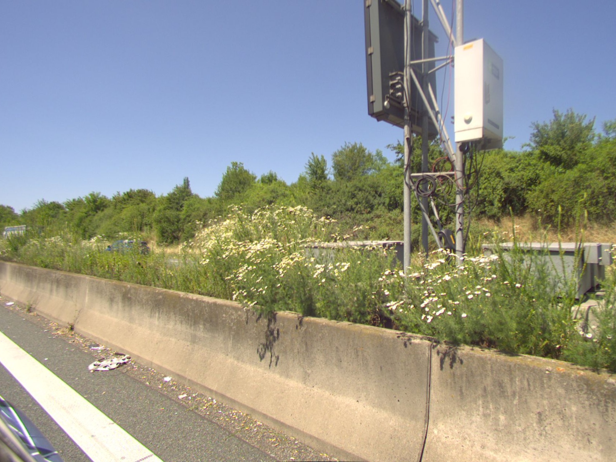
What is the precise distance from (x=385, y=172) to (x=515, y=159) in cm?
986

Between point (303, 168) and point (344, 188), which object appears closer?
point (344, 188)

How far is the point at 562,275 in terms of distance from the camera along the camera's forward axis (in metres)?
2.17

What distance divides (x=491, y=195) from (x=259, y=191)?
2586 cm

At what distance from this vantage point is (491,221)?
80.6 ft

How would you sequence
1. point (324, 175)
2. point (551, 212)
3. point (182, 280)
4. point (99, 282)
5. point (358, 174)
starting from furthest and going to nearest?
point (324, 175), point (358, 174), point (99, 282), point (182, 280), point (551, 212)

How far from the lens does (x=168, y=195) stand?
185 ft

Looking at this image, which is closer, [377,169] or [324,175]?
[377,169]

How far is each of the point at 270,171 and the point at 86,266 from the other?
4897cm

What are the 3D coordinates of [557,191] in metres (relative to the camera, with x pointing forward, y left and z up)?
(22.17, -14.79, 2.30)

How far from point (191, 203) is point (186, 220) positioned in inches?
112

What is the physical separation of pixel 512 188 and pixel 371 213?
11.1m

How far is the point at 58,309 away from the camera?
6893mm

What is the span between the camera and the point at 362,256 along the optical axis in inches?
115

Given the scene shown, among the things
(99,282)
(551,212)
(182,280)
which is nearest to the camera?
(551,212)

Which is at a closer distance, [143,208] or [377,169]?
[377,169]

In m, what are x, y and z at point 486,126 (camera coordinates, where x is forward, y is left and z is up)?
(2.77, -1.31, 0.75)

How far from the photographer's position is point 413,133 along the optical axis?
11.1ft

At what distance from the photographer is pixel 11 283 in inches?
391

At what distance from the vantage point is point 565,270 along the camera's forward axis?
2163mm

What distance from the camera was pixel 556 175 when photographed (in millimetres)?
22229

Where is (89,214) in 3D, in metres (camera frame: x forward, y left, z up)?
(78.70, 43.70, 3.19)

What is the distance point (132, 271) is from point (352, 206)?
2676 cm
